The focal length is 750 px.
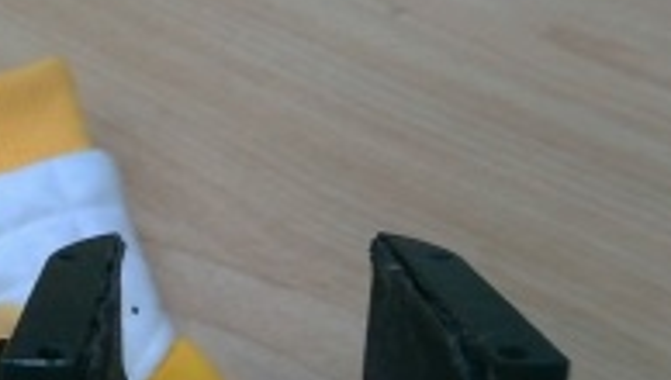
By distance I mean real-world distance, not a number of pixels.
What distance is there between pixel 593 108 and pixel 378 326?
0.100 metres

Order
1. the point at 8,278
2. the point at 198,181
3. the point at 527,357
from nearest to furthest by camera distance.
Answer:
1. the point at 527,357
2. the point at 8,278
3. the point at 198,181

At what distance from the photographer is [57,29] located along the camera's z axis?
195 mm

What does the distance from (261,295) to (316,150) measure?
1.53 inches

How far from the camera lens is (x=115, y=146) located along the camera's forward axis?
0.170 meters

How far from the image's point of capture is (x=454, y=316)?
0.082 m

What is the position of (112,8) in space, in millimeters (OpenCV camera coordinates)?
(-60, -49, 200)

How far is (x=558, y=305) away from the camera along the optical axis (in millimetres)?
149

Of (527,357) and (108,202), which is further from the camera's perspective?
(108,202)

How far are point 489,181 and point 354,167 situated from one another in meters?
0.028

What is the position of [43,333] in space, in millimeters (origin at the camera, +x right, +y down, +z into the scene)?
(-29, 14, 71)

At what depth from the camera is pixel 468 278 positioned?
0.297ft

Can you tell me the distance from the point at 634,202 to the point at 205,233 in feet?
0.282

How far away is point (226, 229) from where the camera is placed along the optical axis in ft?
0.514

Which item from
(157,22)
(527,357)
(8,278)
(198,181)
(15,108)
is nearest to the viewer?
(527,357)

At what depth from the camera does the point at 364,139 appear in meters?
0.173

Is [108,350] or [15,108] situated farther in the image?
[15,108]

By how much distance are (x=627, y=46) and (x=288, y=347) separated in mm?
110

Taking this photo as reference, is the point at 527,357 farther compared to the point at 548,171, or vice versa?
the point at 548,171

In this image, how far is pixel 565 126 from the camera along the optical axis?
0.177 meters

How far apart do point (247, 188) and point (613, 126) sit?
79 mm

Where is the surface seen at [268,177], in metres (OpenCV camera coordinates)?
(-0.015, -0.003, 0.166)

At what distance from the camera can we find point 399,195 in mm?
164
